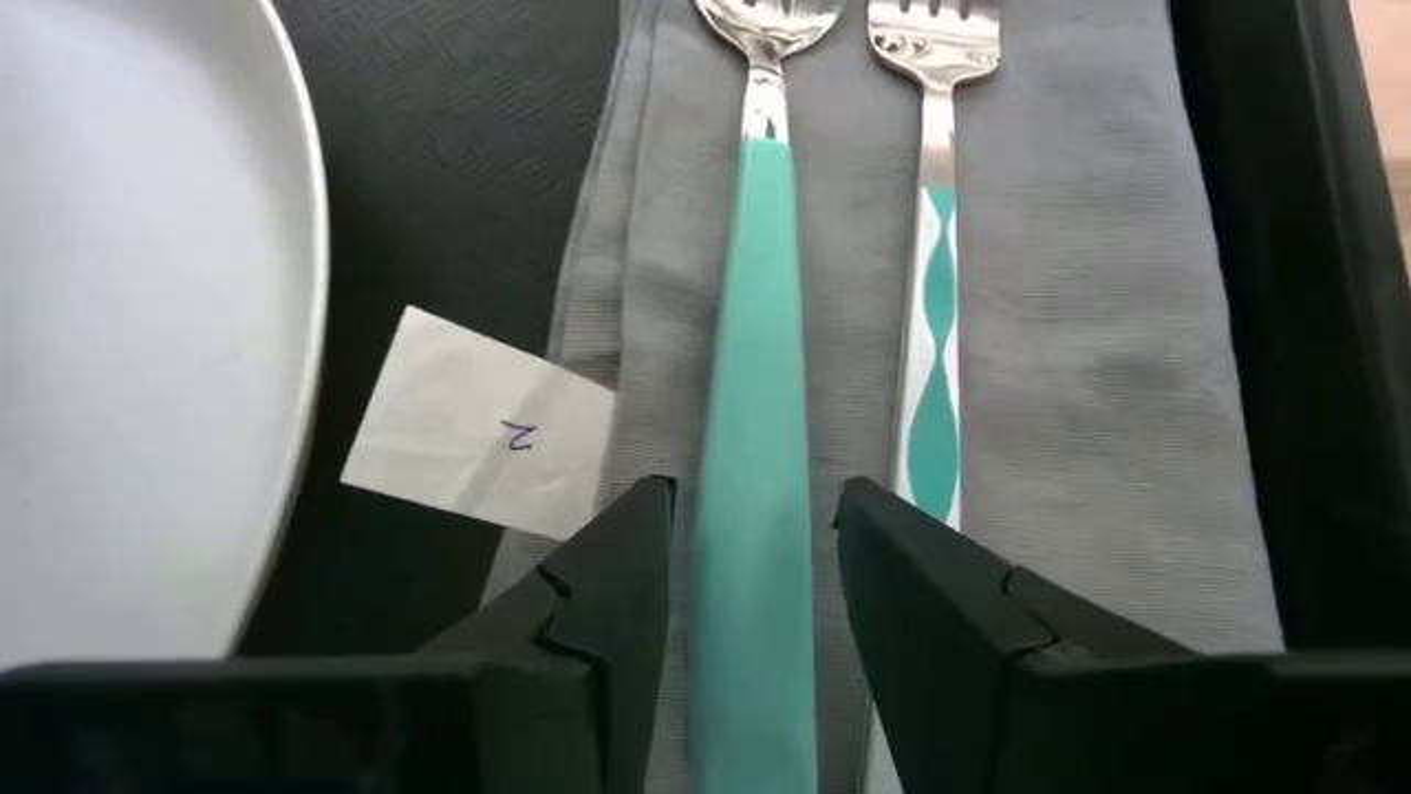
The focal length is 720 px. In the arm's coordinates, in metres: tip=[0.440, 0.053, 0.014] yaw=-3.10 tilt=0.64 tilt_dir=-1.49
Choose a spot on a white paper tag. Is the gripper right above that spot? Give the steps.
White paper tag: pixel (475, 422)
Spot straight below the gripper: (768, 519)
Error right in the picture ≈ -0.045 m
Error up in the picture ≈ 0.013 m
Picture right, in the arm's axes = (cos(yaw), sin(yaw)) = (cos(-3.10), sin(-3.10)) = (-0.999, -0.042)
Picture up, in the arm's axes = (-sin(yaw), cos(yaw)) = (0.042, -0.999)
Move = error right × picture right + error up × picture up = -0.045 × (-0.999, -0.042) + 0.013 × (0.042, -0.999) = (0.046, -0.011) m
Target = tip + move = (0.440, 0.053) + (0.046, -0.011) = (0.486, 0.042) m
Length of the move = √(0.046² + (-0.011)²) = 0.047 m
Lined up (within 0.02 m)? 0.047 ≥ 0.02, so no
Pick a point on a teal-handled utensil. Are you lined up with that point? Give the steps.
Teal-handled utensil: pixel (750, 398)
Spot straight below the gripper: (768, 519)
Error right in the picture ≈ -0.002 m
Error up in the picture ≈ 0.020 m
Picture right, in the arm's axes = (cos(yaw), sin(yaw)) = (cos(-3.10), sin(-3.10)) = (-0.999, -0.042)
Picture up, in the arm's axes = (-sin(yaw), cos(yaw)) = (0.042, -0.999)
Move = error right × picture right + error up × picture up = -0.002 × (-0.999, -0.042) + 0.020 × (0.042, -0.999) = (0.003, -0.020) m
Target = tip + move = (0.440, 0.053) + (0.003, -0.020) = (0.443, 0.033) m
Length of the move = √(0.003² + (-0.020)²) = 0.02022 m
Lined up (within 0.02 m)? 0.02022 ≥ 0.02, so no
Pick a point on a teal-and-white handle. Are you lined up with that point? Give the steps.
Teal-and-white handle: pixel (929, 422)
Spot straight below the gripper: (768, 519)
Error right in the picture ≈ 0.029 m
Error up in the picture ≈ 0.018 m
Picture right, in the arm's axes = (cos(yaw), sin(yaw)) = (cos(-3.10), sin(-3.10)) = (-0.999, -0.042)
Picture up, in the arm's axes = (-sin(yaw), cos(yaw)) = (0.042, -0.999)
Move = error right × picture right + error up × picture up = 0.029 × (-0.999, -0.042) + 0.018 × (0.042, -0.999) = (-0.028, -0.019) m
Target = tip + move = (0.440, 0.053) + (-0.028, -0.019) = (0.412, 0.034) m
Length of the move = √((-0.028)² + (-0.019)²) = 0.034 m
Lined up (within 0.02 m)? 0.034 ≥ 0.02, so no
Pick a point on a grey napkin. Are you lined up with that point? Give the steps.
Grey napkin: pixel (1103, 331)
Spot straight below the gripper: (768, 519)
Error right in the picture ≈ 0.065 m
Error up in the picture ≈ 0.035 m
Picture right, in the arm's axes = (cos(yaw), sin(yaw)) = (cos(-3.10), sin(-3.10)) = (-0.999, -0.042)
Picture up, in the arm's axes = (-sin(yaw), cos(yaw)) = (0.042, -0.999)
Move = error right × picture right + error up × picture up = 0.065 × (-0.999, -0.042) + 0.035 × (0.042, -0.999) = (-0.063, -0.038) m
Target = tip + move = (0.440, 0.053) + (-0.063, -0.038) = (0.377, 0.015) m
Length of the move = √((-0.063)² + (-0.038)²) = 0.074 m
Lined up (within 0.02 m)? 0.074 ≥ 0.02, so no
